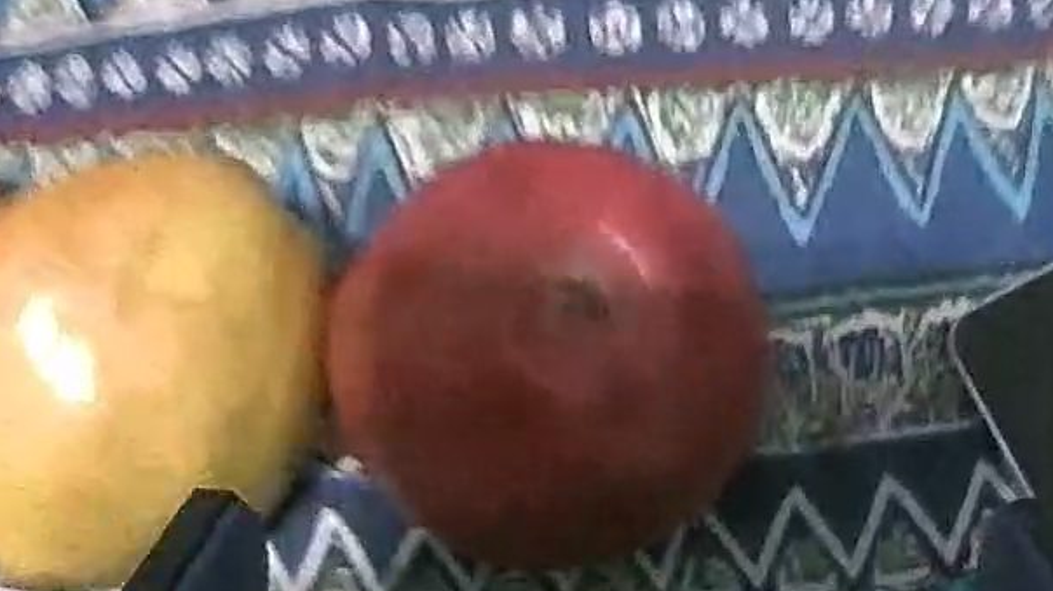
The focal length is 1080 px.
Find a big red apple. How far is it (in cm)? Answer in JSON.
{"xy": [544, 351], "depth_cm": 14.7}
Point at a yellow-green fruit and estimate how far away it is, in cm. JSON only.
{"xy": [138, 311], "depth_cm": 15.0}
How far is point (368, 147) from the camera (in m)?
0.220
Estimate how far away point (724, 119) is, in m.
0.223
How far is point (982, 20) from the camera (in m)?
0.228
